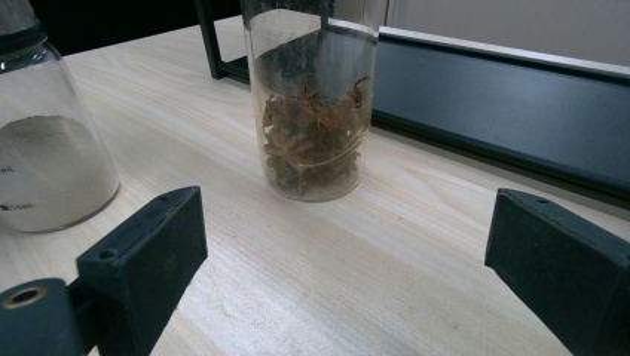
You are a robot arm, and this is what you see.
What is the depth value of pixel 434,287? (in centimeters) -> 14.4
Camera-to-pixel 33,97 range? (in centimeters) -> 14.5
What is the distance between the camera and pixel 284,279? (in centimeters) -> 14.7
From this vantage point, how far off is pixel 537,223? (in centimeters) -> 6.9
distance pixel 605,52 and pixel 537,223
(in centimeters) -> 161.4
Taking 8 centimeters as the threshold, is pixel 326,187 beyond it from the camera? -> Yep
